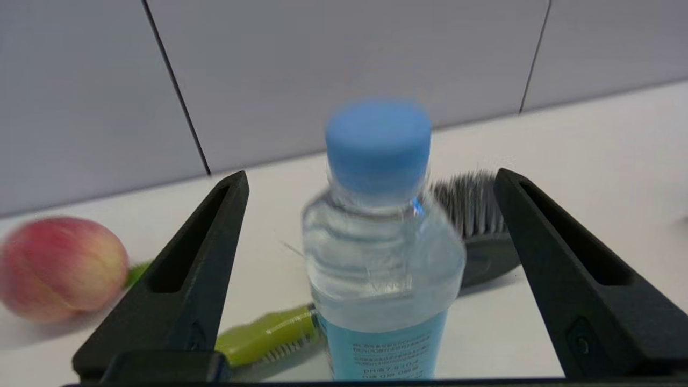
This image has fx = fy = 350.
(1) Distance of the surface at (7, 216) from camera < 30 cm? (yes/no)
Solution: no
(2) Work out how far the surface at (252, 263) is from the camera's viewpoint. (in centimeters) Leave out the unit.
Solution: 29.2
(3) Depth reading at the surface at (482, 353) (centimeters)? Leave out the unit.
Solution: 22.4
